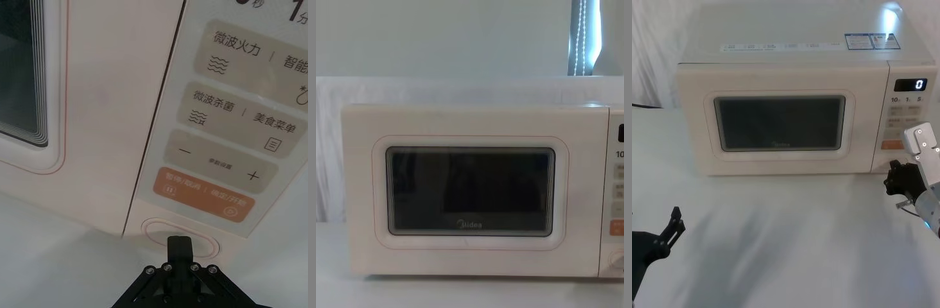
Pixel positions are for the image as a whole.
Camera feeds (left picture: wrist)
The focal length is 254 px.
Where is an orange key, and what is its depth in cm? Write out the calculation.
Location: (202, 194)
Edge pixels: (156, 178), (249, 212)
Span in pixels = sqrt((249 - 156)^2 + (212 - 178)^2) = 99 px
Physical span: about 5.9 cm
Depth = focal length * physical span / span in pixels = 254 * 5.9 / 99 = 15.1 cm
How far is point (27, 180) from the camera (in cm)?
18.7
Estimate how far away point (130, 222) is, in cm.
18.2
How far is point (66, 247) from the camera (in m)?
0.195
